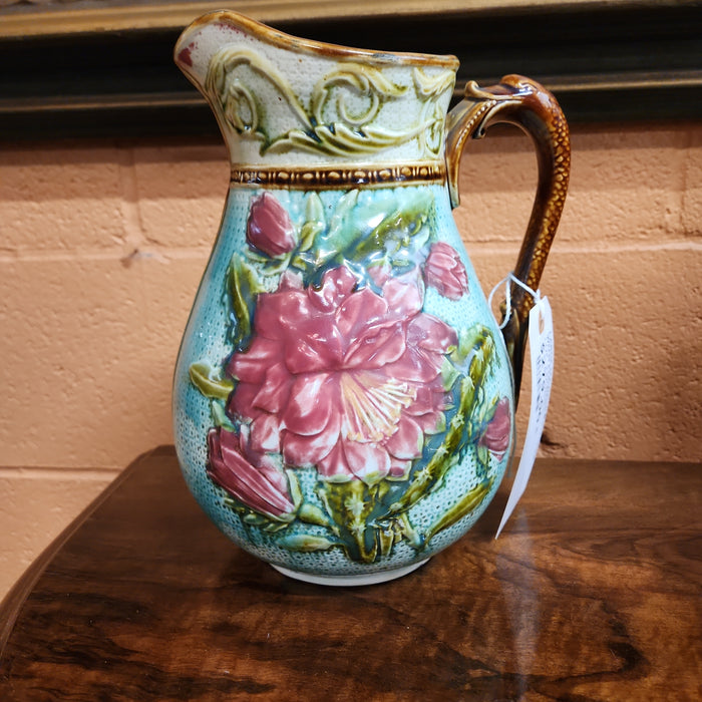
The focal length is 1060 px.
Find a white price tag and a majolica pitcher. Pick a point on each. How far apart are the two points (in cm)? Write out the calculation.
White price tag: pixel (539, 396), depth: about 47.3 cm
Majolica pitcher: pixel (350, 304), depth: about 40.5 cm
Gap across the image: about 9.3 cm
Depth gap = 47.3 - 40.5 = 6.8 cm
Straight-line distance = sqrt(gap across the image^2 + depth gap^2) = sqrt(9.3^2 + 6.8^2) = 11.5 cm
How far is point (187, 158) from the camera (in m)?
0.626
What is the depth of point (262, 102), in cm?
40.3
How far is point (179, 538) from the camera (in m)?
0.505
